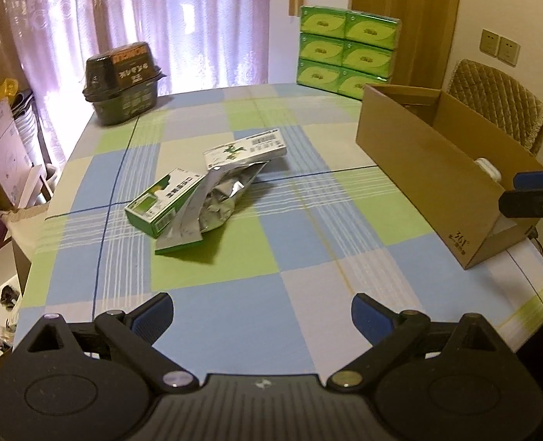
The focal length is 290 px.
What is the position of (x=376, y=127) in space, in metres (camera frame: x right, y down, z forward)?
(0.185, -0.163, 0.465)

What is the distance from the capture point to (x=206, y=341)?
25.7 centimetres

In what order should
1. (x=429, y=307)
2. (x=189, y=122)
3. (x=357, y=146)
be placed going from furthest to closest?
(x=189, y=122) > (x=357, y=146) > (x=429, y=307)

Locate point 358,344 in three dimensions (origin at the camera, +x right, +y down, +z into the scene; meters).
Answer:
(0.087, 0.122, 0.259)

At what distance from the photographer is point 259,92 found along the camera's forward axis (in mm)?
731

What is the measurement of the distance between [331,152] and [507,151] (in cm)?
34.5

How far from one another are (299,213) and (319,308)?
0.147 meters

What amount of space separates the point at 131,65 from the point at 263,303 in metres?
0.575

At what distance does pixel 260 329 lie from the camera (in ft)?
0.886

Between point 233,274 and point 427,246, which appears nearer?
point 233,274

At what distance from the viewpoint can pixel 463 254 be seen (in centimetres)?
32.3

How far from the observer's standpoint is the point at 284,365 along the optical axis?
0.243 metres

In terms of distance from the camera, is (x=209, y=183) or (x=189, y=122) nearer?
(x=209, y=183)

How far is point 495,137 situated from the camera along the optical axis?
403 mm

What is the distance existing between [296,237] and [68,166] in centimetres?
46.1

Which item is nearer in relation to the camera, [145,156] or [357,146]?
[145,156]

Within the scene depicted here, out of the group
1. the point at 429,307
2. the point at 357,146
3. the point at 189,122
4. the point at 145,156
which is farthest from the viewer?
the point at 189,122

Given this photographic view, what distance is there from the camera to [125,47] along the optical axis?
1.707 ft

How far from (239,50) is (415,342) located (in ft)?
5.448

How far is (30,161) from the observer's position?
1035 millimetres

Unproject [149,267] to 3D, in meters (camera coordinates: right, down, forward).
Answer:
(-0.143, 0.055, 0.318)

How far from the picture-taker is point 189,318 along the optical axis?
27.4cm

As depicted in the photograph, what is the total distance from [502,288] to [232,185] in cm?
40.6
